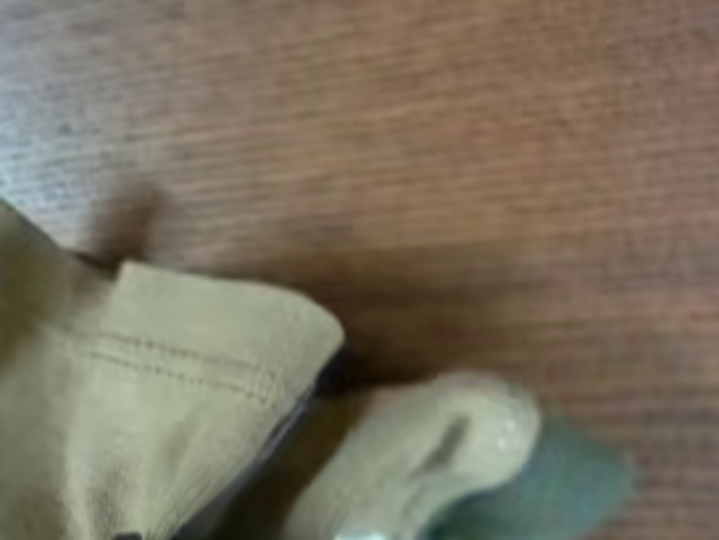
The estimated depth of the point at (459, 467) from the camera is 12 centimetres.
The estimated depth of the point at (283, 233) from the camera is 13 centimetres.
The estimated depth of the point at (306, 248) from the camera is 13 centimetres.
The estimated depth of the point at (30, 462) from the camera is 13 centimetres.
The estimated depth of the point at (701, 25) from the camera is 12 centimetres.
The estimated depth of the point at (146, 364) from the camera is 13 centimetres.
